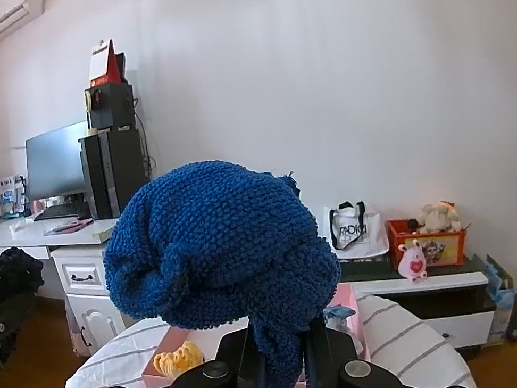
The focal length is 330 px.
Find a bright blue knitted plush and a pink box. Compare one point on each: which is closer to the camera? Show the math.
Bright blue knitted plush: at (211, 244), depth ~ 7.4 cm
Pink box: at (208, 340), depth ~ 54.1 cm
Depths: 7.4 < 54.1
Answer: bright blue knitted plush
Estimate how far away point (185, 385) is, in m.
0.070
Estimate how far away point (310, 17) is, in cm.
138.8
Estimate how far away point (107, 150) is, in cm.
134.7
